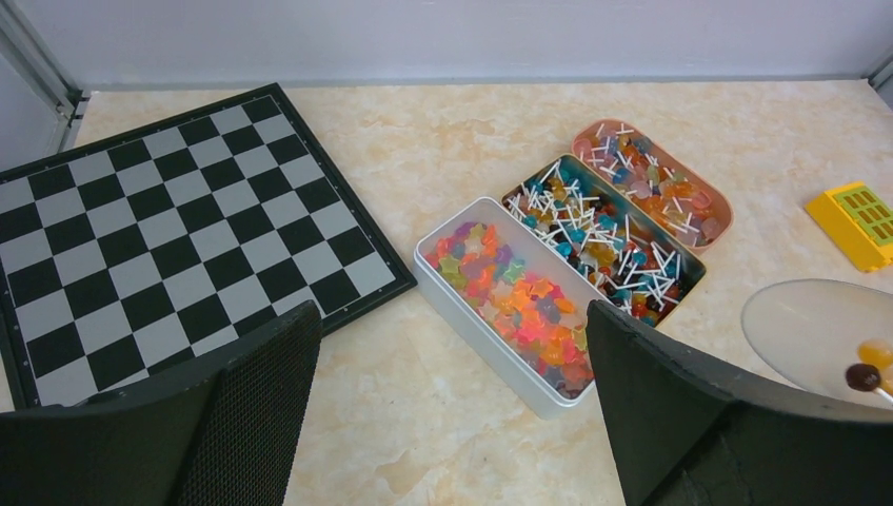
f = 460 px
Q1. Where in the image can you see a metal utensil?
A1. I'd need a view that shows the metal utensil, and this one doesn't.

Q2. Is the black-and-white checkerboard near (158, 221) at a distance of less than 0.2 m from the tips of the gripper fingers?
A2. Nope.

